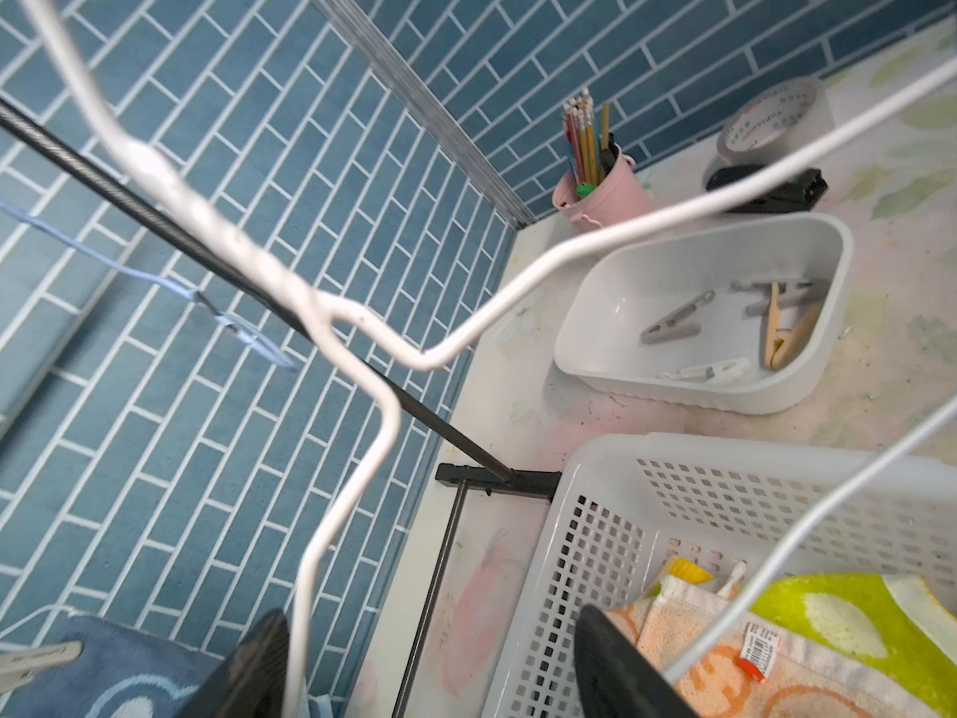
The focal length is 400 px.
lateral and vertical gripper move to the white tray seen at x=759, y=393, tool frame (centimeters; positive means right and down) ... 25.2, 5.7
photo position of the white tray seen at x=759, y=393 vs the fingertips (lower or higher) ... higher
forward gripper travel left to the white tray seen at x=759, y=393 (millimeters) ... 210
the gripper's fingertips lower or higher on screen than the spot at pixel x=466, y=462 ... lower
